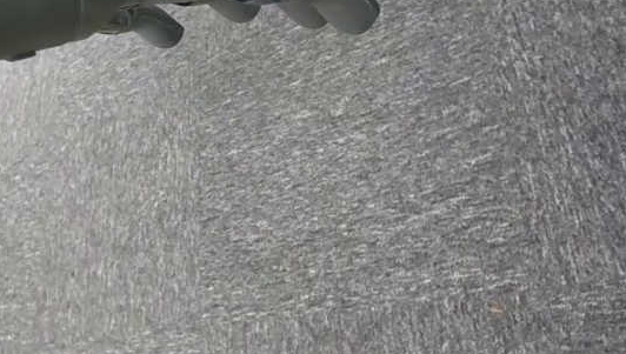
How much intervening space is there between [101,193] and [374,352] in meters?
0.688

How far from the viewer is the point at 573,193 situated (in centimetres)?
56.2

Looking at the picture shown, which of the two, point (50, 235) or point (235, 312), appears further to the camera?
point (50, 235)

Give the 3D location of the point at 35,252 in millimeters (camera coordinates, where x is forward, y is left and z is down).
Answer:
(1144, 665, 181)

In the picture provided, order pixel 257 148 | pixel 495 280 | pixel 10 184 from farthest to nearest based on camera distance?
1. pixel 10 184
2. pixel 257 148
3. pixel 495 280

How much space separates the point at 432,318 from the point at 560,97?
11.30 inches

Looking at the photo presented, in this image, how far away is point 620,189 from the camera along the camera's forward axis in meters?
0.539

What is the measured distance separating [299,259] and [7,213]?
95.2cm

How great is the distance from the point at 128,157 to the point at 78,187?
0.606 feet

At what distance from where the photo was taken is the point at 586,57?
585 millimetres

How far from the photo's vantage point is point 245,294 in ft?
2.547

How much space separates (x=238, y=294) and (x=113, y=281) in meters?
0.329

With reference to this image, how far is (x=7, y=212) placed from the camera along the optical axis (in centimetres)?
126.5

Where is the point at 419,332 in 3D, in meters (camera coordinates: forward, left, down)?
(0.618, -0.125, 0.185)

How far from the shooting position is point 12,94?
1.396 metres

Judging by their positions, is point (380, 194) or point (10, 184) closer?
point (380, 194)

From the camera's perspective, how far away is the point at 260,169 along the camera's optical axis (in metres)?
0.811

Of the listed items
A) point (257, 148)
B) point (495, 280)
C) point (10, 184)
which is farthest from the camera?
point (10, 184)

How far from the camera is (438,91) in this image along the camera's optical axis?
67.3cm

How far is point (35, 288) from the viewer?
3.642 feet

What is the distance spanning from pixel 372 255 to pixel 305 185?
152 mm

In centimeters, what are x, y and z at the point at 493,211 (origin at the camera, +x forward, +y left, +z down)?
(60.3, -20.3, 3.9)
